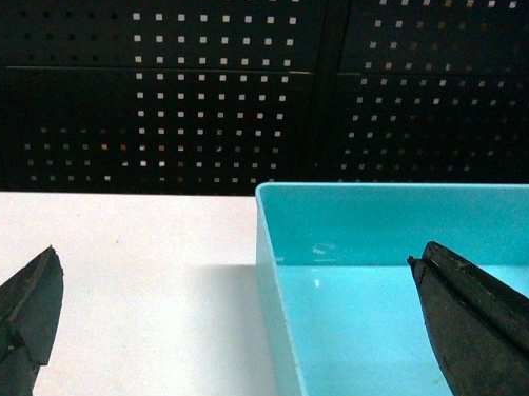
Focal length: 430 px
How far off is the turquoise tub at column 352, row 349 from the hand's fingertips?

30.1 centimetres from the fingertips.

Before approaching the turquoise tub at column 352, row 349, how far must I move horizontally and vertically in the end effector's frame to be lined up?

You'd move 11.4 centimetres to the right and 23.6 centimetres down.

